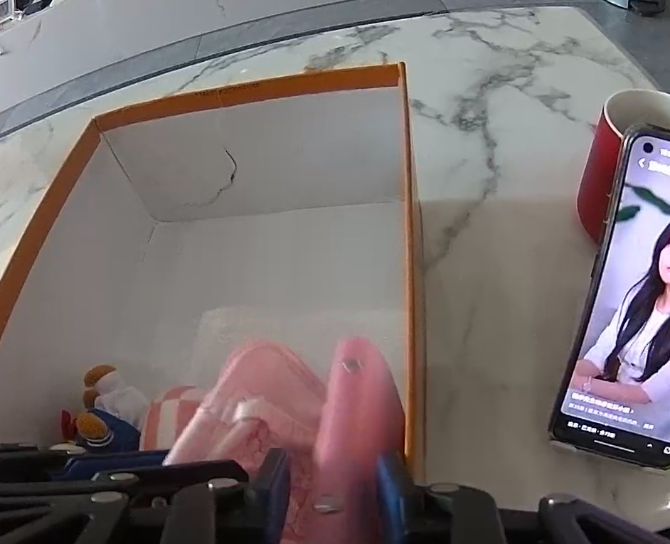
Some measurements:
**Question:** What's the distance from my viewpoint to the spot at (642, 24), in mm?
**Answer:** 1356 millimeters

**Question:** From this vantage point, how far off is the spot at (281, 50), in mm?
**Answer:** 592 millimeters

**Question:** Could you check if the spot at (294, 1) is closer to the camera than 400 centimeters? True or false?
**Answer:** true

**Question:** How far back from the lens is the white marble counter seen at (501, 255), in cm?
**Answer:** 34.2 centimeters

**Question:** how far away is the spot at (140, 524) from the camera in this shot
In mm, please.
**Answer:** 77 millimeters

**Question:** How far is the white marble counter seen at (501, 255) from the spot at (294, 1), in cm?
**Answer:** 162.4 centimeters

